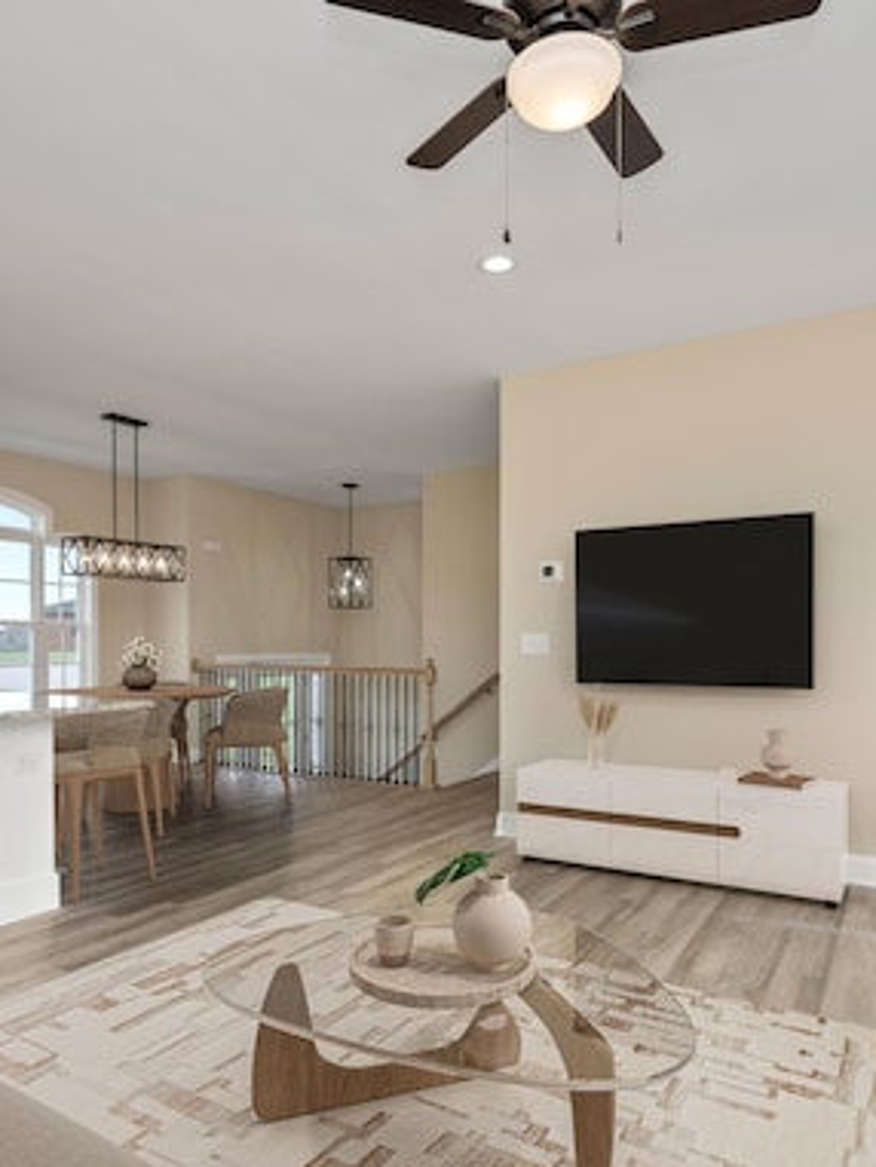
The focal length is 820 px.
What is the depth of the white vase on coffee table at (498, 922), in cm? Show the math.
Opposite edges: (492, 872), (492, 971)
Actual size: about 22.5 cm
Size in pixels = 971 - 872 = 99 px
Depth = focal length * actual size / size in pixels = 820 * 22.5 / 99 = 186.4 cm
